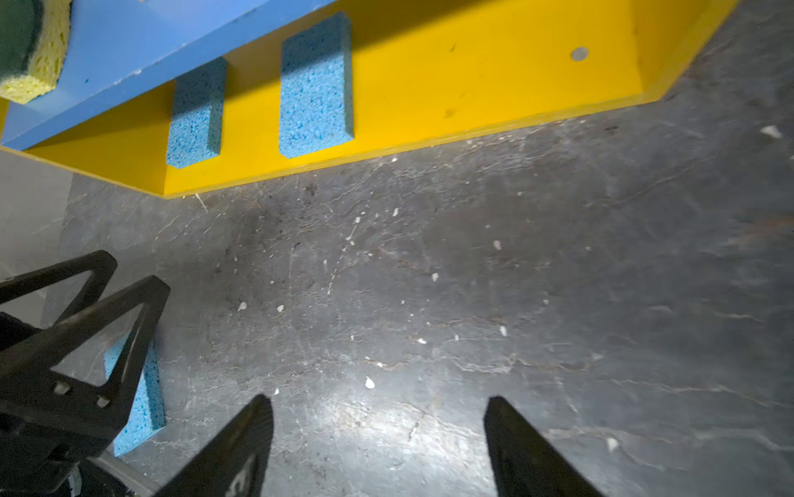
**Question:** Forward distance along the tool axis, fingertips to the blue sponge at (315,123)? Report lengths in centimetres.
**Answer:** ~21.4 cm.

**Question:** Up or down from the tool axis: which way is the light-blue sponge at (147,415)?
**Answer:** Down.

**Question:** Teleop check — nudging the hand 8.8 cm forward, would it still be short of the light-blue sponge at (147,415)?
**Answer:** Yes.

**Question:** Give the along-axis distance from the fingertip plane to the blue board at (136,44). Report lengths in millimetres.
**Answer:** ~134 mm.

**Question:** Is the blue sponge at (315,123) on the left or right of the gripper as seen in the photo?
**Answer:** Left.

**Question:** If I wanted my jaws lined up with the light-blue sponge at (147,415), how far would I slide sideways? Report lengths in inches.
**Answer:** Left 10.4 in.

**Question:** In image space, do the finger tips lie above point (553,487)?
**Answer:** Yes.

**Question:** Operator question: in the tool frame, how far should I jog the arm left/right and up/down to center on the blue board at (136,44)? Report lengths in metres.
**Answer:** Left 0.148 m, up 0.116 m.

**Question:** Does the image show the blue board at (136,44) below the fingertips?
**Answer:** No.

